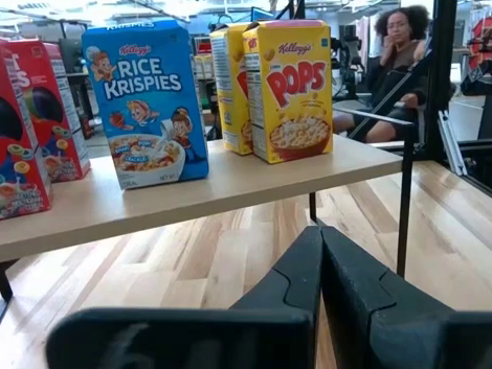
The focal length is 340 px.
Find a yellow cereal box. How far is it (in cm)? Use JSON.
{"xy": [286, 44], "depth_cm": 29.4}
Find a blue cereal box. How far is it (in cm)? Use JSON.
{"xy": [137, 53], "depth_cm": 24.9}
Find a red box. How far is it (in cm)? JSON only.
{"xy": [2, 181], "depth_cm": 22.6}
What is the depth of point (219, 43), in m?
0.325
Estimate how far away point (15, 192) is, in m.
0.231
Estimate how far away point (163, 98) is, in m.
0.263
